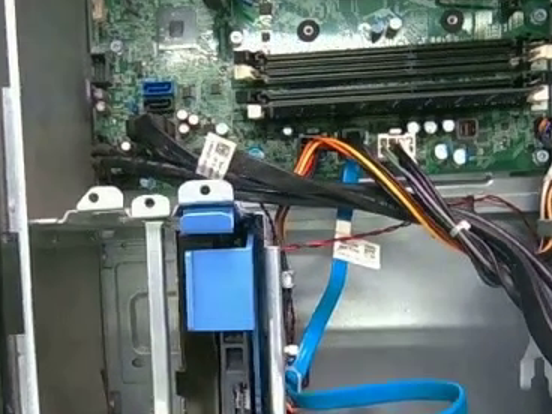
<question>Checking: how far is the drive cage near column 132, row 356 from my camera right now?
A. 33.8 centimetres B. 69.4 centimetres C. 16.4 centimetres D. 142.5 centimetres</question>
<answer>A.</answer>
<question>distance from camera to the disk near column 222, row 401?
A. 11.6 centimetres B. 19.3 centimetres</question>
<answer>B.</answer>
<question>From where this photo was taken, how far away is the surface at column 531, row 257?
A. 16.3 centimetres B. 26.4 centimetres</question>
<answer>B.</answer>
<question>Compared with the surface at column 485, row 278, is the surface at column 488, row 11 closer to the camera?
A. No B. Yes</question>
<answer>A.</answer>
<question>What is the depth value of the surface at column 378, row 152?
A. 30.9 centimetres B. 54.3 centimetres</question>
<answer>A.</answer>
